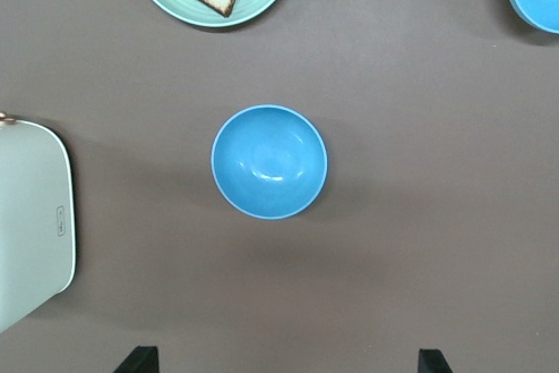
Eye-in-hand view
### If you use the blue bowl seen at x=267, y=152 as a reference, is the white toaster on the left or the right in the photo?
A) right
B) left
B)

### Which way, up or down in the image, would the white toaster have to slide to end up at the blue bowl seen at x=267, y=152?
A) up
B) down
A)

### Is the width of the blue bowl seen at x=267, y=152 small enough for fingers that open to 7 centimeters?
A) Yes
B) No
B)

